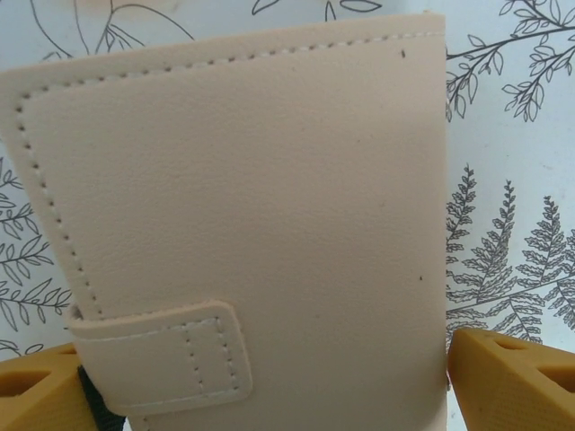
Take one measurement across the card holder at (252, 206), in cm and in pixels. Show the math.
True span ≈ 7.4 cm
Edges: (41, 225), (445, 222)
Span in the image = sqrt((445 - 41)^2 + (225 - 222)^2) = 404 px
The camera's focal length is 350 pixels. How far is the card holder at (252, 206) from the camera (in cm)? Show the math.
Distance = focal length * true span / span in the image = 350 * 7.4 / 404 = 6.4 cm
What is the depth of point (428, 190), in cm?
6.7
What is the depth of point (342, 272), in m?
0.07
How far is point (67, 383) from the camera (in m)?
0.07
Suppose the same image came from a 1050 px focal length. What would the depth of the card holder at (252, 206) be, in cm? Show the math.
Distance = focal length * true span / span in the image = 1050 * 7.4 / 404 = 19.2 cm
